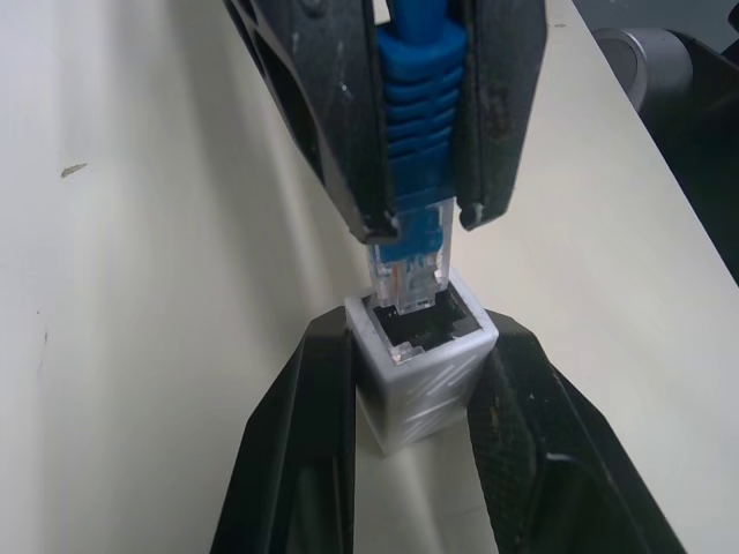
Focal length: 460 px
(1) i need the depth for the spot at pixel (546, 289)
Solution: 4.6 in
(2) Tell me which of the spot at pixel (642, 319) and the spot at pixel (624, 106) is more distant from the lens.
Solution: the spot at pixel (624, 106)
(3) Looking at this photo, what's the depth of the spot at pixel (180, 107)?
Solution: 5.8 in
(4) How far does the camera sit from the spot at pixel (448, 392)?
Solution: 3.1 in
